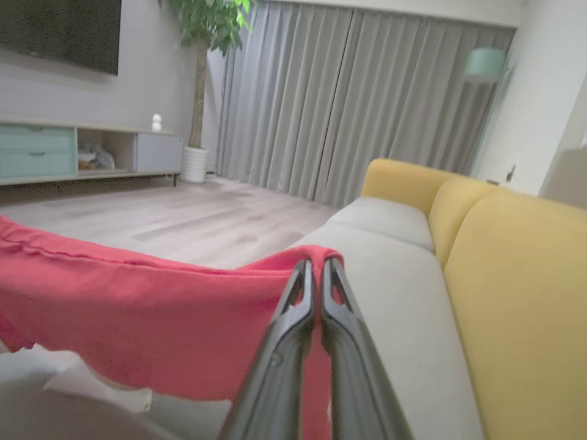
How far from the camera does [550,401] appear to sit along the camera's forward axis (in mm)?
344

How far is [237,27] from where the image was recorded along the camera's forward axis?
302.6 cm

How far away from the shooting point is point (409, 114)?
3160 mm

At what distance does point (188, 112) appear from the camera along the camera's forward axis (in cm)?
335.6

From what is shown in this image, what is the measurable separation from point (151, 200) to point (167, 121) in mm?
1060

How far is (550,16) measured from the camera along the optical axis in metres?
1.83

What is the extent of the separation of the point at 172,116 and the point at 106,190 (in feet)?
3.56

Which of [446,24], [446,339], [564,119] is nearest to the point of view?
[446,339]

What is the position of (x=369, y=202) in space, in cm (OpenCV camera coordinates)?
(54.0, -12.3, 213.7)

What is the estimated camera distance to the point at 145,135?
2525 mm

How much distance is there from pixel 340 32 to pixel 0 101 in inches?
115.27

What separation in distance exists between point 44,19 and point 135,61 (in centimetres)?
75.5

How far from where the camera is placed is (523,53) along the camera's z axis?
7.407ft

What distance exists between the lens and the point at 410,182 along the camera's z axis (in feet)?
7.93

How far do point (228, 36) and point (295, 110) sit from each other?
0.99 metres

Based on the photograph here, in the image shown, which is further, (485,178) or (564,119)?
(485,178)

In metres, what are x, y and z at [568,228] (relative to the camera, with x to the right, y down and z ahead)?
(0.524, 0.014, 0.530)

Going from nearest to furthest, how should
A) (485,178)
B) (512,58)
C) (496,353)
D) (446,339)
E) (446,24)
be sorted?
1. (496,353)
2. (446,339)
3. (485,178)
4. (512,58)
5. (446,24)

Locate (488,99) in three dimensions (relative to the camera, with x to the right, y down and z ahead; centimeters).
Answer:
(190.5, -117.6, 288.0)

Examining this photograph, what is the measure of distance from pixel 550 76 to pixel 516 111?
460mm

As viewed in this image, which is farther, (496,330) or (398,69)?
(398,69)

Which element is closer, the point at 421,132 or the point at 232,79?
the point at 421,132

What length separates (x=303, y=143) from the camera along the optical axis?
3.62 meters
